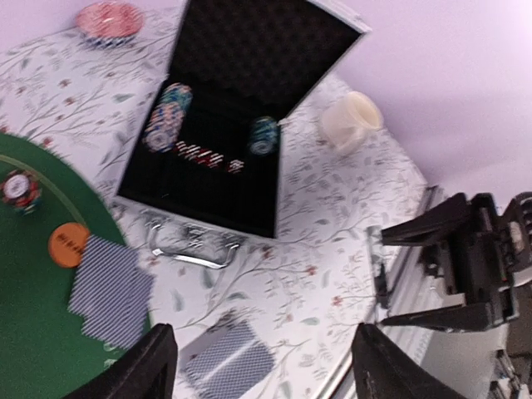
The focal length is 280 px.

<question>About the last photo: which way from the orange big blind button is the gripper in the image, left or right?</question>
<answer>Right.</answer>
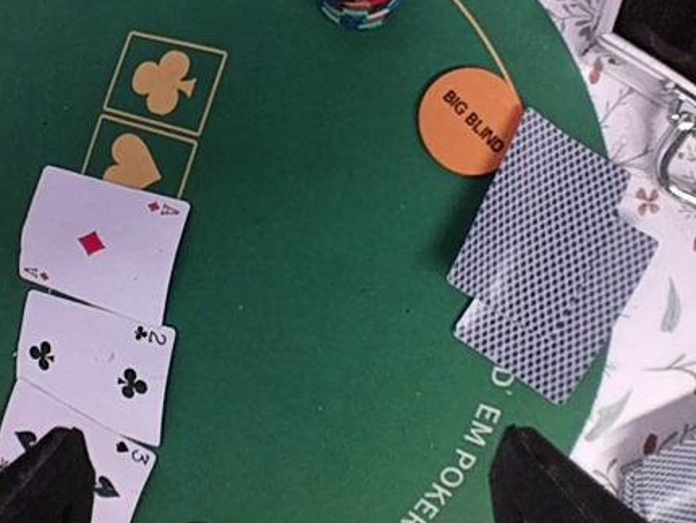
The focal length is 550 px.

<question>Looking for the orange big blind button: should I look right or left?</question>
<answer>Right.</answer>
